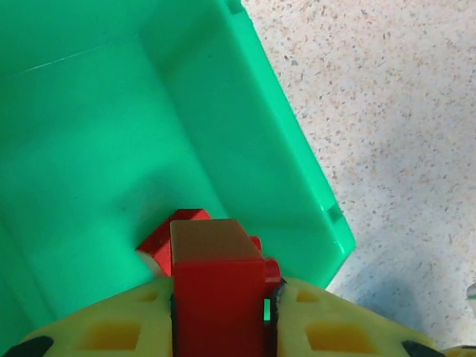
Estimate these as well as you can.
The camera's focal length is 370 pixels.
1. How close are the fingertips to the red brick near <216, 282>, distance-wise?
2.1 centimetres
